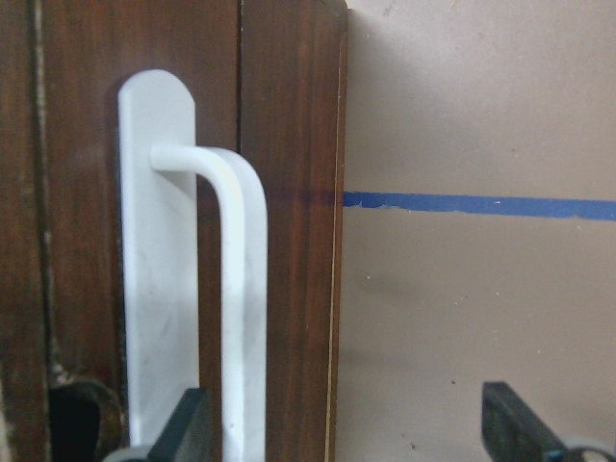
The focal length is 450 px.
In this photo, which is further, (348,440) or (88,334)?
(348,440)

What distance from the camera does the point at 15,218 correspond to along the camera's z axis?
9.7 cm

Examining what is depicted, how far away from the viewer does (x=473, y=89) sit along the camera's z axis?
0.790 ft

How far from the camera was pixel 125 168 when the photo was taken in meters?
0.118

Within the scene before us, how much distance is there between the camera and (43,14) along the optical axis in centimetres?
9.8

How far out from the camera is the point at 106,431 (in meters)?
0.125

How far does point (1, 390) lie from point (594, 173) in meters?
0.250

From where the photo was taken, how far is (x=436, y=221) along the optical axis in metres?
0.256

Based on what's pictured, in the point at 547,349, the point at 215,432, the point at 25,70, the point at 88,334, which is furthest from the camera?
the point at 547,349

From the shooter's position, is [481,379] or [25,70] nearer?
[25,70]

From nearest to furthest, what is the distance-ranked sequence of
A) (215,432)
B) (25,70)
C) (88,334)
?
(25,70)
(88,334)
(215,432)

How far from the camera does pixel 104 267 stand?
11.8cm

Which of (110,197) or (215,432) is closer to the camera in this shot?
(110,197)

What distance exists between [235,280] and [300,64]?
0.437 ft

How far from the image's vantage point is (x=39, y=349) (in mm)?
104

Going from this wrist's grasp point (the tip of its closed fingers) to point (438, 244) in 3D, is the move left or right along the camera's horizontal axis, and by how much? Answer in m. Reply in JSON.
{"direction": "right", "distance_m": 0.062}

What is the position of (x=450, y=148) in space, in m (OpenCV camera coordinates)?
(0.079, -0.047, 0.249)

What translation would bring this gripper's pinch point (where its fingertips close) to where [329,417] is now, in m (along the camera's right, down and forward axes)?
(0.001, 0.060, 0.124)

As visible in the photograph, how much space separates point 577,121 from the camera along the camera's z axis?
221 mm

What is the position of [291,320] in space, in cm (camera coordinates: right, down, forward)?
(-0.9, 4.4, 22.5)

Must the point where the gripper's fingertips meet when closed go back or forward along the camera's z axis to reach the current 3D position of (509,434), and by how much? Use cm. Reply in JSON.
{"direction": "back", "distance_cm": 3.6}

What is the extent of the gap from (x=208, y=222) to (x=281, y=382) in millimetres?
104

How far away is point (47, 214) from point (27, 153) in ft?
0.047

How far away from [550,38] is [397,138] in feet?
0.294

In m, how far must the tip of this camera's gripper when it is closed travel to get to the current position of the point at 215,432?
0.048

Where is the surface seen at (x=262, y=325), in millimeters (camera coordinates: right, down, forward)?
(-13, 26, 127)

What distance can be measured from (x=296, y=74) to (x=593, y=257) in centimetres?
17.3
